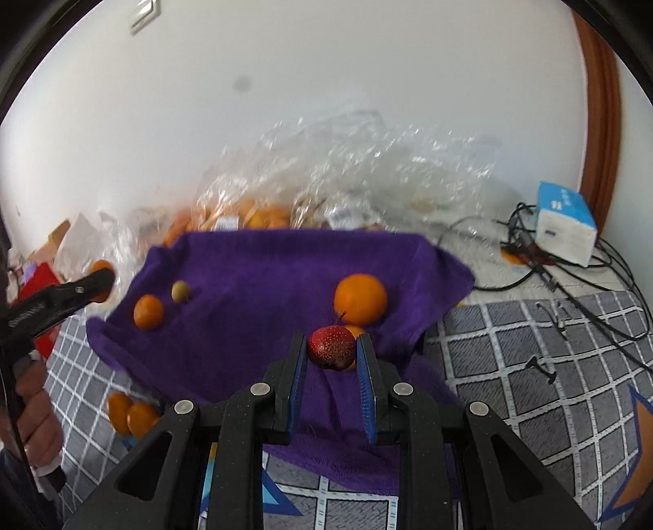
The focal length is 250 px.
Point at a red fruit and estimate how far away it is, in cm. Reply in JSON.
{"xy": [332, 345], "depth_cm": 10.8}
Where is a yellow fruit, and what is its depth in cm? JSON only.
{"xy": [361, 297], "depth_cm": 18.5}
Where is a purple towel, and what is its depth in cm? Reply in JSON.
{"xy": [261, 288], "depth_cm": 25.7}
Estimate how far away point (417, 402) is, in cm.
6.8
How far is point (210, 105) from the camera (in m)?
0.32
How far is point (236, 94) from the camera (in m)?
0.30
